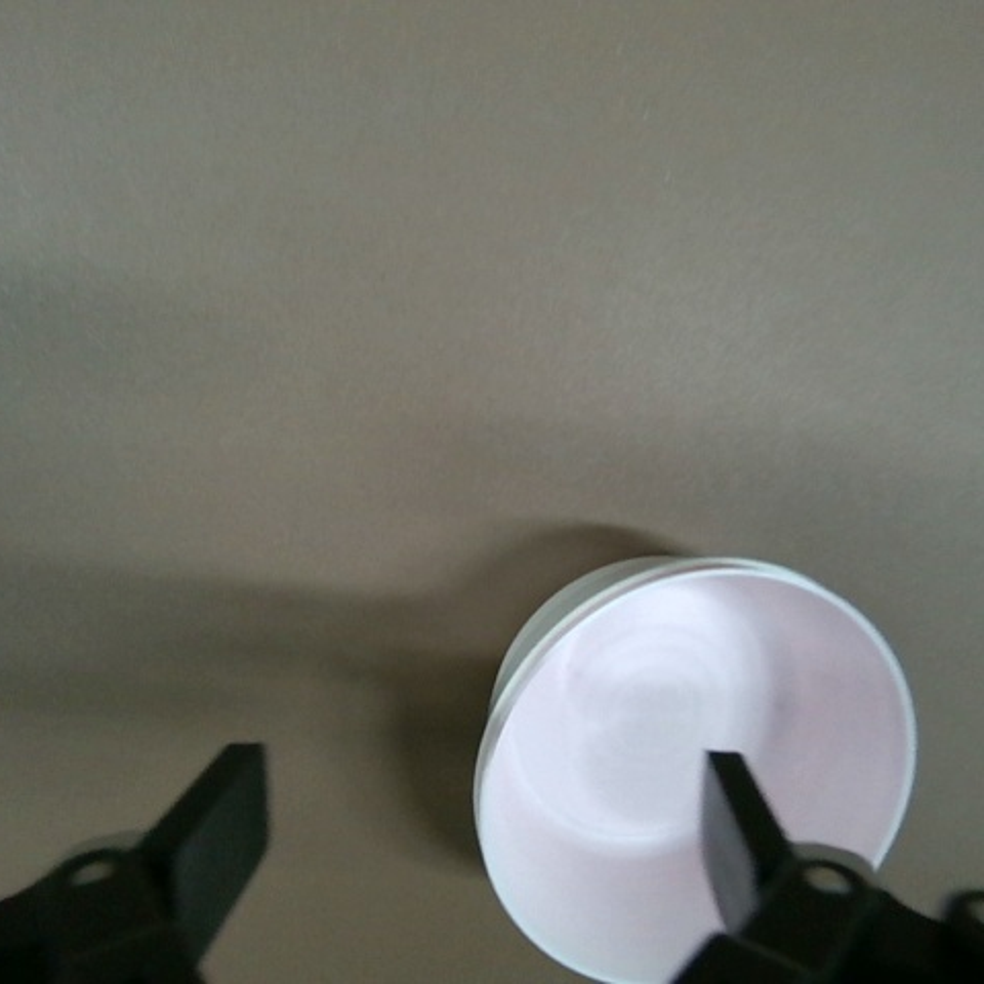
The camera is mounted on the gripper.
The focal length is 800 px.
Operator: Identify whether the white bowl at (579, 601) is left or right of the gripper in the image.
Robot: right
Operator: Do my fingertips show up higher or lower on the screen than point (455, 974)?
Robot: higher
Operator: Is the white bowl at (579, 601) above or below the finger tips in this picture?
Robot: above
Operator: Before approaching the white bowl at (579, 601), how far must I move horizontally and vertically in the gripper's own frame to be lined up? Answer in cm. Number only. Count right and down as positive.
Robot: [2.2, -3.0]
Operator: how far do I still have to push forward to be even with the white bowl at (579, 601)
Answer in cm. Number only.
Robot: 5.4
